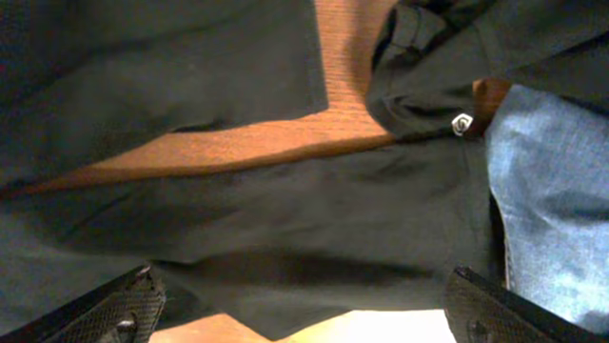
With fingertips that can travel 9cm in a straight line, would the gripper fail to reach the dark garment seen at (x=429, y=66)?
A: No
B: Yes
Answer: B
Does the small white logo seen at (x=461, y=124) lie to the right of the gripper in the frame?
A: No
B: Yes
Answer: B
Picture-wise, does getting the small white logo seen at (x=461, y=124) to the dark garment seen at (x=429, y=66) require moving it down or up?
A: down
B: up
Answer: B
